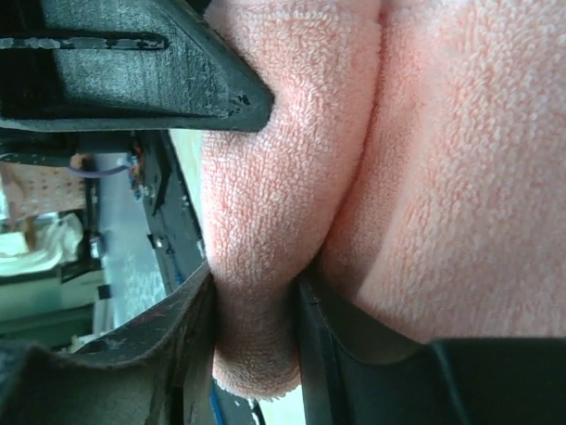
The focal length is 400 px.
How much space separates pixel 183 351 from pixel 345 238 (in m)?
0.054

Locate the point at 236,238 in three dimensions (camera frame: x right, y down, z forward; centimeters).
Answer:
(-1.3, 0.7, 11.4)

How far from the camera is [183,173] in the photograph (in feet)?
1.060

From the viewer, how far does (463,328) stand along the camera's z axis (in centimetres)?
8.6

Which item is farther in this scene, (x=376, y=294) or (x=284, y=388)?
(x=284, y=388)

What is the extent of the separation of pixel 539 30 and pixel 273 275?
0.083 metres

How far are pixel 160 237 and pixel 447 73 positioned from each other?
33.0 cm

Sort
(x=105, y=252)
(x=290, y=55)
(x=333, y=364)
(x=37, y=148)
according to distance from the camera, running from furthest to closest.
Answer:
(x=105, y=252), (x=37, y=148), (x=290, y=55), (x=333, y=364)

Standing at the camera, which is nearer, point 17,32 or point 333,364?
point 333,364

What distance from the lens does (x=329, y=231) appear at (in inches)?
4.71

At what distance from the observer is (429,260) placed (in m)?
0.089

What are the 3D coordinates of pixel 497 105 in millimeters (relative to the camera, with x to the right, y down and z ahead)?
(43, -21, 81)

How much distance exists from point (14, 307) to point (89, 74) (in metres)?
4.381

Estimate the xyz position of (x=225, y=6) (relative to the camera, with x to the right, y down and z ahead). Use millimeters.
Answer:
(-16, -57, 110)

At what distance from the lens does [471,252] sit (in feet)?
0.279

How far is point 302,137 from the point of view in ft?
0.344

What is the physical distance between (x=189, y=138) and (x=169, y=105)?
0.192 metres

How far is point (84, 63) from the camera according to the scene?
0.113 m

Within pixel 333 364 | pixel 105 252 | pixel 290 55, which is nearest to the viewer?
pixel 333 364

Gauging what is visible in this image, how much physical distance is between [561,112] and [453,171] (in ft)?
0.072

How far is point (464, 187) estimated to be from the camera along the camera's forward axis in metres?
0.083

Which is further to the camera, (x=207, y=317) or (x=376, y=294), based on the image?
(x=207, y=317)

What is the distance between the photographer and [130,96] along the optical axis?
0.116m
